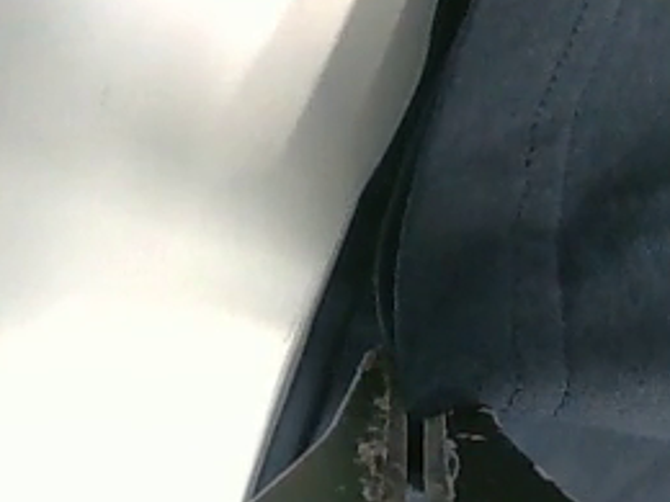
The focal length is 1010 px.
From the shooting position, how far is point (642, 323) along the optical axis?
0.174 metres

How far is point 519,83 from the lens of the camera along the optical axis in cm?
15.6

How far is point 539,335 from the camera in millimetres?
168

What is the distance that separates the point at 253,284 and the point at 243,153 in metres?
0.020

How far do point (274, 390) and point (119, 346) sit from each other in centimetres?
2.5

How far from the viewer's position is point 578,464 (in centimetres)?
18.1

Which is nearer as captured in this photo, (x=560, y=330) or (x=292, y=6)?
(x=292, y=6)

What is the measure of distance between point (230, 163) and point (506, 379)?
2.36 inches

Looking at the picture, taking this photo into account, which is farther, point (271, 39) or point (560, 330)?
point (560, 330)

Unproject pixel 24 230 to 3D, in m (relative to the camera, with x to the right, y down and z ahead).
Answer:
(-0.041, -0.003, 0.139)

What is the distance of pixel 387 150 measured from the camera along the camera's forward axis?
0.150 meters

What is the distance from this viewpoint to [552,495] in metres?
0.091

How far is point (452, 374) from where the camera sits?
162mm

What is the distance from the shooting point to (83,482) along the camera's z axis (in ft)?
0.505

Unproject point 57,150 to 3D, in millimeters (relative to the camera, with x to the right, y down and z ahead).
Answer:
(-36, -13, 136)

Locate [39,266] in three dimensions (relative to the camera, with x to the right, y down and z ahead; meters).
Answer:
(-0.040, 0.002, 0.141)

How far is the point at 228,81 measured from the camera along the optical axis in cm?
13.9

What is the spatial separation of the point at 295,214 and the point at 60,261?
3.3cm

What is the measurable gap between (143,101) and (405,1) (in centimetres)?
3.9
